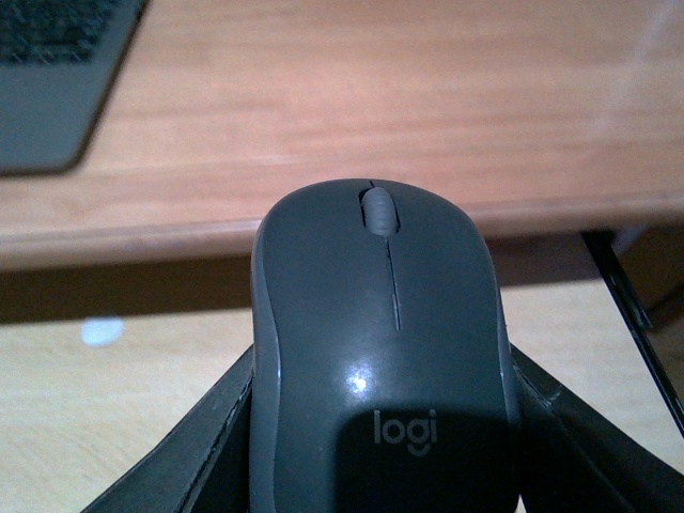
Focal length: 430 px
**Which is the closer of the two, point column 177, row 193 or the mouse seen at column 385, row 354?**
mouse seen at column 385, row 354

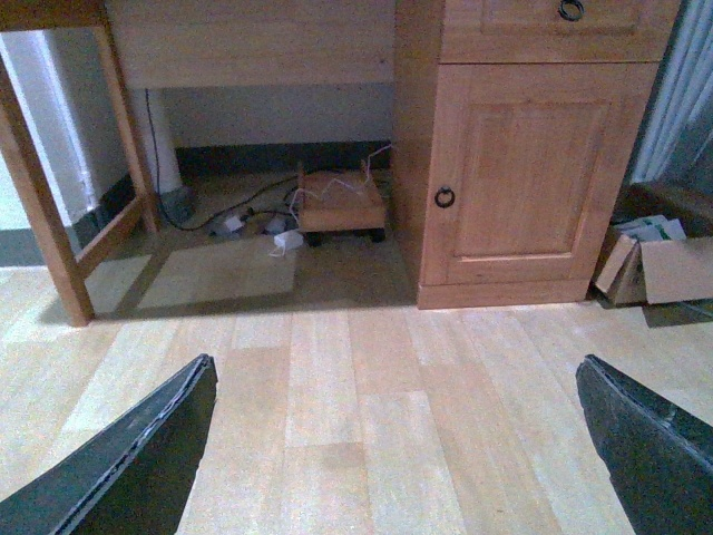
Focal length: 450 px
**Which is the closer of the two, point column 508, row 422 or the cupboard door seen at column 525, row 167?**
point column 508, row 422

